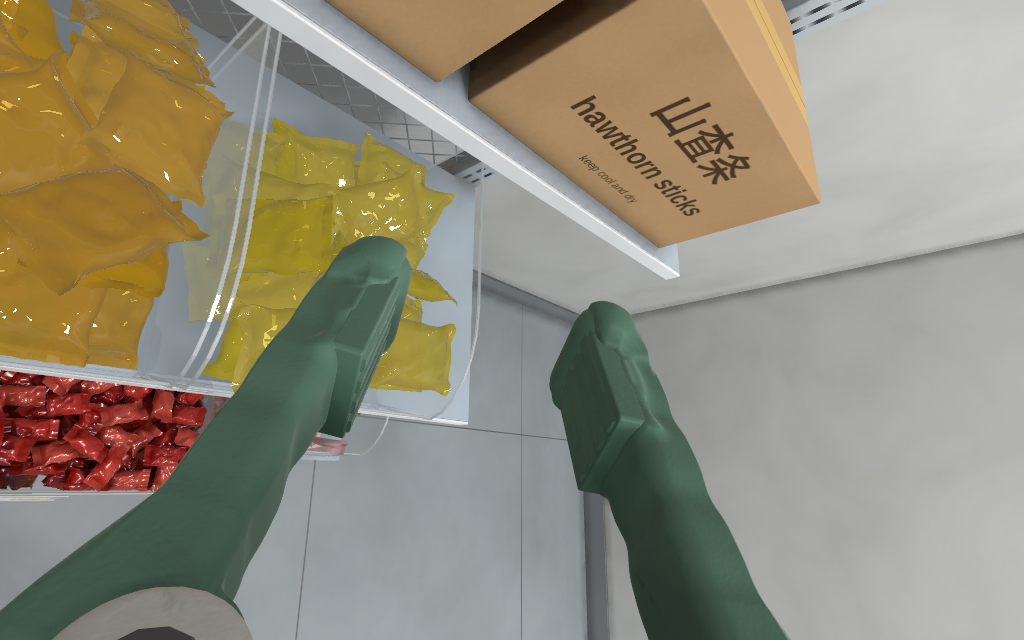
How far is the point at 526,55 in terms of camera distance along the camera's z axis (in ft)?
1.15

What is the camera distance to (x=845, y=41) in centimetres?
86.1

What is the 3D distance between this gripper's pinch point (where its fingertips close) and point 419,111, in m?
0.27

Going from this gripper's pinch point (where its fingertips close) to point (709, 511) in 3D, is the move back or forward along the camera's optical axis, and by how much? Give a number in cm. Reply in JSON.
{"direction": "back", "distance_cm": 4.4}

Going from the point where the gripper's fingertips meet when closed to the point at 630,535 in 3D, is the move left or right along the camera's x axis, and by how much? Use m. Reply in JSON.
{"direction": "right", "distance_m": 0.028}

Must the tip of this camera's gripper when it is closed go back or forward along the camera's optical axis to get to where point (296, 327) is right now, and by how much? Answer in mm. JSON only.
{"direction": "back", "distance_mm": 38}

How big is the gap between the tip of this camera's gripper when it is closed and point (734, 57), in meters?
0.30

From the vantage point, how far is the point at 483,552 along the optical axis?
170.9 centimetres

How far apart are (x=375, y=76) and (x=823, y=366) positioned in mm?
1802

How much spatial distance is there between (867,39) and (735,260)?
34.96 inches

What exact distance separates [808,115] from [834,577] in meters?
1.33

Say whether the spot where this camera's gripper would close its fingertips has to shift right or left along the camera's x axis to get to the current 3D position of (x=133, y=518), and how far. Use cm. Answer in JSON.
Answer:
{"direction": "left", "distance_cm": 3.5}

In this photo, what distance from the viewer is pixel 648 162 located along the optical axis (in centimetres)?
44.6

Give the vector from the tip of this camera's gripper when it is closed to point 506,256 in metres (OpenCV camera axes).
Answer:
(-0.010, -0.196, 1.545)

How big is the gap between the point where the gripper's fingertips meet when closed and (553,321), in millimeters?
2113

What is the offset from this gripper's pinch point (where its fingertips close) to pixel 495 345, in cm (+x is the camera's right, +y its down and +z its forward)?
(-5.2, 8.9, 179.7)

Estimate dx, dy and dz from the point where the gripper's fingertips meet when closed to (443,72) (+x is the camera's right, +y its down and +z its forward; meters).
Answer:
(-0.037, -0.159, 0.214)

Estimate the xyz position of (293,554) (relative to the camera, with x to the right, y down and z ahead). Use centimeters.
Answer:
(-50.0, 53.7, 125.3)

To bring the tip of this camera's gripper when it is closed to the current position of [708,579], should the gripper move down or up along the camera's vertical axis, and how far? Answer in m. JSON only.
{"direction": "down", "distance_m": 0.037}

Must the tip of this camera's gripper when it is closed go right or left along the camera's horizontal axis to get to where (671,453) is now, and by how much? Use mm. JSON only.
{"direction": "right", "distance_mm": 36}
